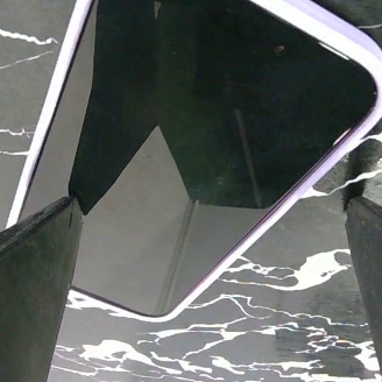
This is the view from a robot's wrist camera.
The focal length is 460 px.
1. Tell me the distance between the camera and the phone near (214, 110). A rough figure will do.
~12 cm.
